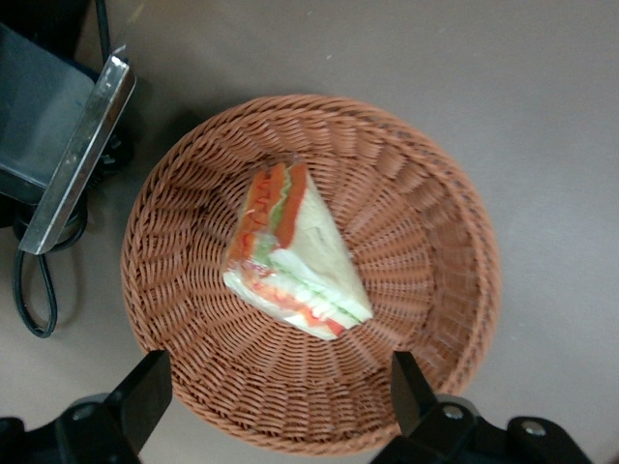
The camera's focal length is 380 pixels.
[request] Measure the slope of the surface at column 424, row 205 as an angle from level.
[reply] 62 degrees
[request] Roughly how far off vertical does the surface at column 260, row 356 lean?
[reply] 87 degrees
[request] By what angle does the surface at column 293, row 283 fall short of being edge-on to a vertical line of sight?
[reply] 49 degrees
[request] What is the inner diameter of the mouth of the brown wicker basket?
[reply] 0.272 meters
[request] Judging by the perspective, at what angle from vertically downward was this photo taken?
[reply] 14 degrees
